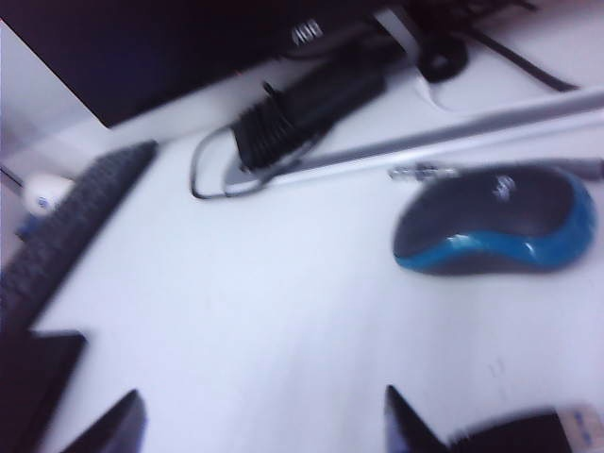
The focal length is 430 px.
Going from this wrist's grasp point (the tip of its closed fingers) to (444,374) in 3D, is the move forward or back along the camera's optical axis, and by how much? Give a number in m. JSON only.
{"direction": "forward", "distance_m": 0.102}

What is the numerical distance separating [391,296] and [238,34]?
0.230m

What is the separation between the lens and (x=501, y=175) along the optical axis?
209 millimetres

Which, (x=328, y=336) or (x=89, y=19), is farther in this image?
(x=89, y=19)

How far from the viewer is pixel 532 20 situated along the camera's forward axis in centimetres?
33.6

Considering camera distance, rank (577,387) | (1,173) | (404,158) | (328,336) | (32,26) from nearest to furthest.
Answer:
1. (577,387)
2. (328,336)
3. (404,158)
4. (32,26)
5. (1,173)

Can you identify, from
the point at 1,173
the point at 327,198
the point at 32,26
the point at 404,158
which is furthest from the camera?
the point at 1,173

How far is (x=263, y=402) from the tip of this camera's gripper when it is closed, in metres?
0.155

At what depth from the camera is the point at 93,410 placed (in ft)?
1.009

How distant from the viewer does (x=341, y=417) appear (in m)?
0.209

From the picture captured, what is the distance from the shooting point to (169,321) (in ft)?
1.082

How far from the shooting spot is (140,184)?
54.4 centimetres

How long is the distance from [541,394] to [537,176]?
0.096 meters

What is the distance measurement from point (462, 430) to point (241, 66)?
0.303 m

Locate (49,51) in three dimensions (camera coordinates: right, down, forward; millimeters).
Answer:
(-243, -164, 405)

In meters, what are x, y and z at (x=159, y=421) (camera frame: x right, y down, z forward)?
(-0.092, 0.122, 0.269)

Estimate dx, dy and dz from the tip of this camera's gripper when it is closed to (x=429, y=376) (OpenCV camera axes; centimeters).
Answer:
(6.6, 3.3, 10.4)

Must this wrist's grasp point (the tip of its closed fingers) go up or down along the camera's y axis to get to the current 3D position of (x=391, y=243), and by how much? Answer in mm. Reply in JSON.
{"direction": "up", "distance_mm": 25}

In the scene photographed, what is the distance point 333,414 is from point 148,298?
21.4 centimetres

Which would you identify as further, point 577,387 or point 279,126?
point 279,126

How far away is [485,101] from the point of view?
0.304 m

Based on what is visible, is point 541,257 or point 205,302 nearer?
point 541,257

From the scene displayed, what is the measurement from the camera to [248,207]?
37.9 cm

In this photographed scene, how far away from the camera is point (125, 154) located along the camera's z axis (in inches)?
23.40

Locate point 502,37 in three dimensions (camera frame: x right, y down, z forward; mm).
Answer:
(154, -148, 340)

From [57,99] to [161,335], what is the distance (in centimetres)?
45.6

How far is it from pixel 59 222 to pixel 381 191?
435mm
